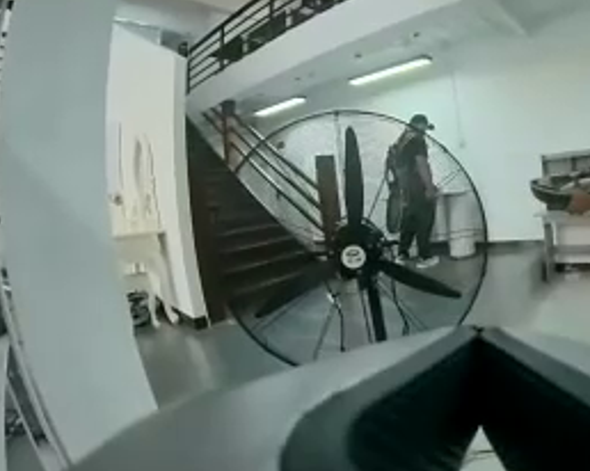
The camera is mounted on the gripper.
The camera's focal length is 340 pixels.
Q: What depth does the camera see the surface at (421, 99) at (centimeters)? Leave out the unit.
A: 376.0
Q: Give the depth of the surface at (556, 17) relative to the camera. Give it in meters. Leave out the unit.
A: 2.289
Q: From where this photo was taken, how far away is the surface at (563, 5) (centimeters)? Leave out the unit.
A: 211.4
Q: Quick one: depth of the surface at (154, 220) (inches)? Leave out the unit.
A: 118.7
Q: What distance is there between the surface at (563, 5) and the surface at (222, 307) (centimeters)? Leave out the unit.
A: 411.1
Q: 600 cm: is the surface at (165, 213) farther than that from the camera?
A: No.
